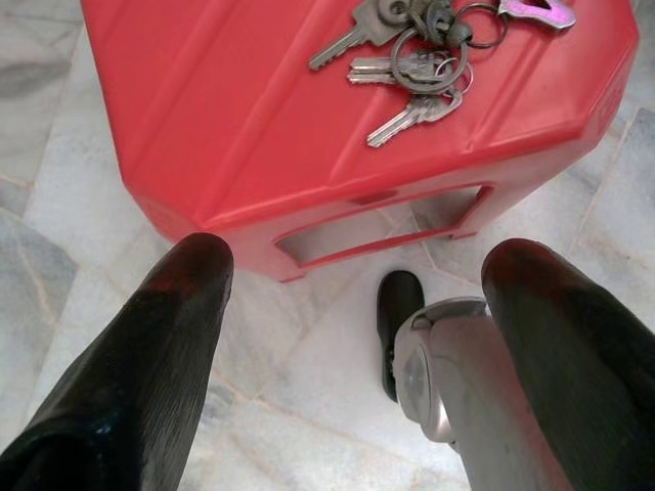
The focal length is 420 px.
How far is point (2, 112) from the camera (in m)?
0.704
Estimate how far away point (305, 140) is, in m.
0.213
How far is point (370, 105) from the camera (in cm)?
20.8
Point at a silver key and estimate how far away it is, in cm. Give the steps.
Pixel: (424, 107)
Edges: (372, 131), (459, 93)
Size in the image = √((459 − 372)² + (131 − 93)²) = 95 px
Real size ≈ 4.5 cm
Depth = focal length × real size ÷ size in the image = 420 × 4.5 ÷ 95 = 19.9 cm
